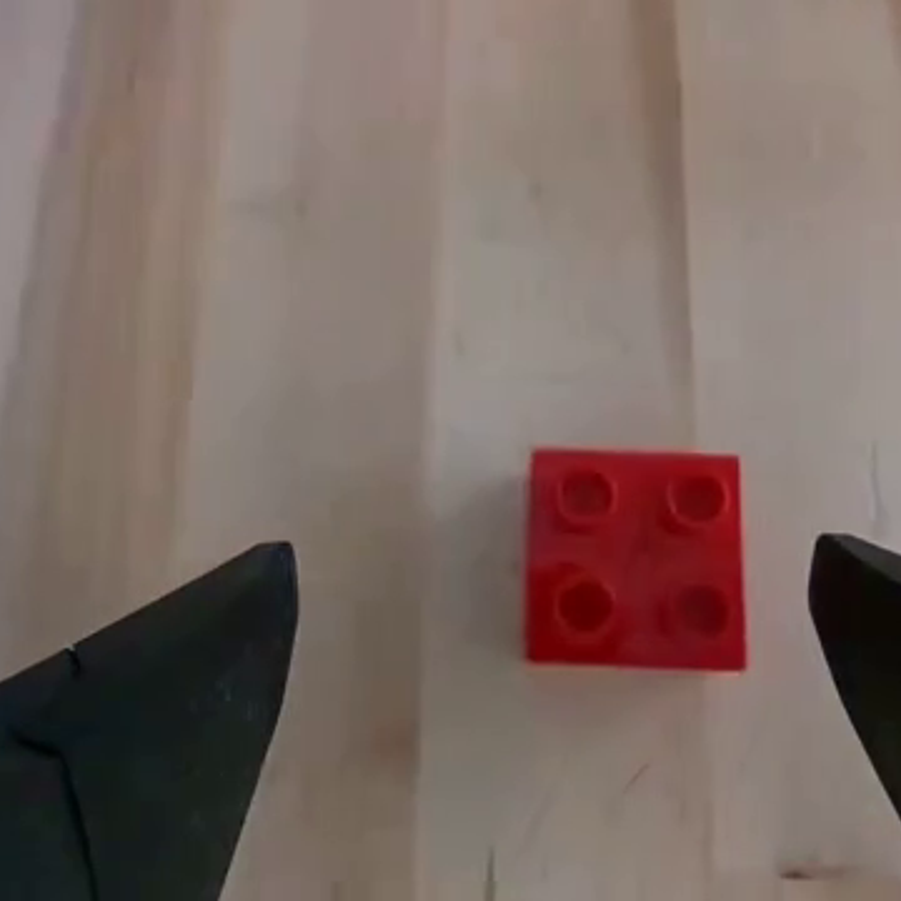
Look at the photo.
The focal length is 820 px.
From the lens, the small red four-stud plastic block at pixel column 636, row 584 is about 11.8 cm away.
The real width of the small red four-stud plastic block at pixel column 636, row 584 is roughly 3.1 cm.
